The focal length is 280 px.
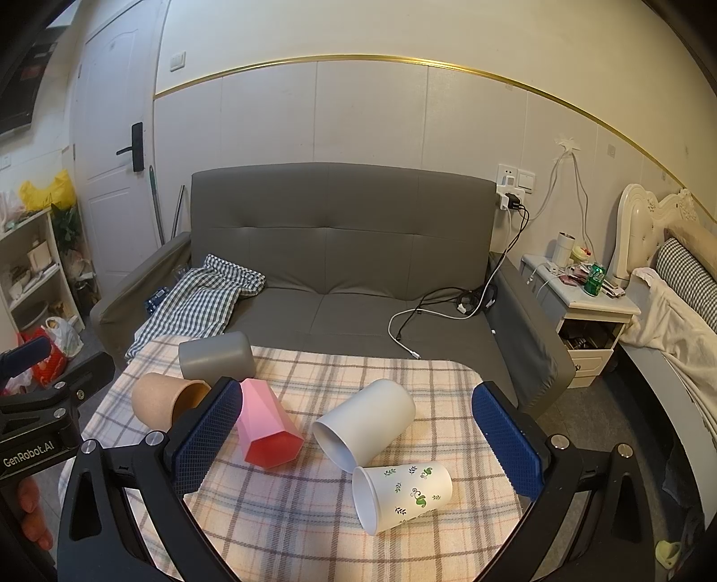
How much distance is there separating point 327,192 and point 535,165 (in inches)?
32.16

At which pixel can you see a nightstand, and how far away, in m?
[583,309], 0.713 m

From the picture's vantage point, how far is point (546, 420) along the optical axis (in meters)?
0.84

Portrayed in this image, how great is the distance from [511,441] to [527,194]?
3.720ft

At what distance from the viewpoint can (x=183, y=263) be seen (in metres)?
0.97

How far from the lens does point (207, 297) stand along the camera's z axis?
80.0 cm

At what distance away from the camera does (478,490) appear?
237 mm

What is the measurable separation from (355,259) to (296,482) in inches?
30.40

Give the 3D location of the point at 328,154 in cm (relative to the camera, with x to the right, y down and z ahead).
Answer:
(-10.8, -52.9, 89.7)

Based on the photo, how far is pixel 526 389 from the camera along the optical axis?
1.954ft

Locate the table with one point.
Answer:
(291, 537)

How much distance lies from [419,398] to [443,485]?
0.525 feet

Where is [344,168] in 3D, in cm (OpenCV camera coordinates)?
(-4.4, -44.0, 84.1)

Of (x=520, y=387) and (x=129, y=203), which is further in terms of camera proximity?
(x=129, y=203)

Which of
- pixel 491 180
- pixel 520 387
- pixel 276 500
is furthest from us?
pixel 491 180

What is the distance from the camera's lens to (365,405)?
0.27 metres

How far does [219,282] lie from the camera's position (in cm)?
89.1

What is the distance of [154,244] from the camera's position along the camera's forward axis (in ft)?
3.71

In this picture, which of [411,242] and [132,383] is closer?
[132,383]
